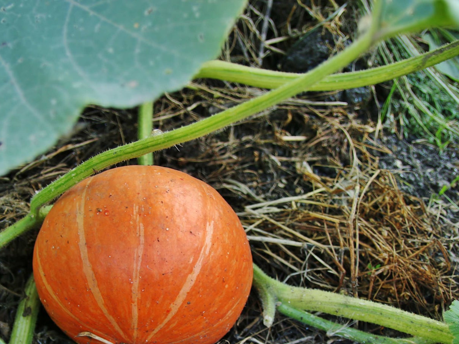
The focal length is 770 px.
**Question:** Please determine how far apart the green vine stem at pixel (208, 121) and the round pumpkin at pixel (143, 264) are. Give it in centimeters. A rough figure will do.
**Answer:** 12

